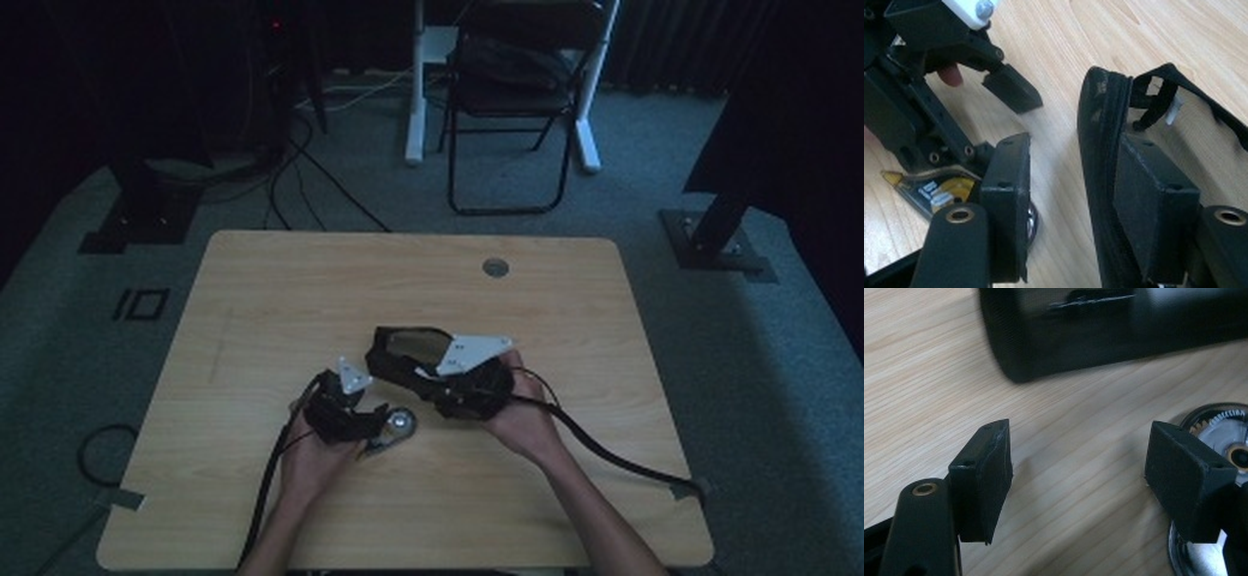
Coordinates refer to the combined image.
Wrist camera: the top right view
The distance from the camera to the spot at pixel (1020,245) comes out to 8 centimeters.
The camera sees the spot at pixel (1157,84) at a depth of 23 centimeters.
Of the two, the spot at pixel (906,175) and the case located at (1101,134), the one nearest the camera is the case located at (1101,134).
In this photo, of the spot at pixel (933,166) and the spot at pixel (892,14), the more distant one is the spot at pixel (933,166).
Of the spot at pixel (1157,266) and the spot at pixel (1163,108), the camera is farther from the spot at pixel (1163,108).
